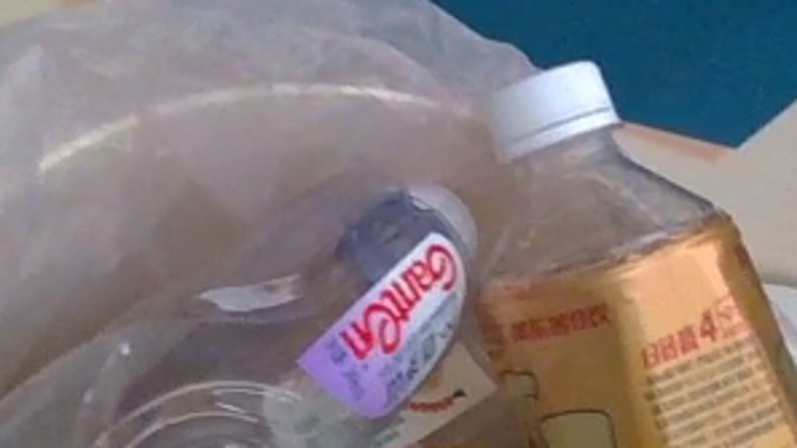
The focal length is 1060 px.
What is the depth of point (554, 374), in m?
0.233
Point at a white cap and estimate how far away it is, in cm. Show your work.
Pixel: (556, 105)
Edges: (491, 128), (605, 88)
Apparent size = sqrt((605 - 491)^2 + (128 - 88)^2) = 121 px
True size: about 2.9 cm
Depth = focal length * true size / apparent size = 1060 * 2.9 / 121 = 25.4 cm
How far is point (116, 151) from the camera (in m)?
0.225
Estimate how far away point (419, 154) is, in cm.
26.9
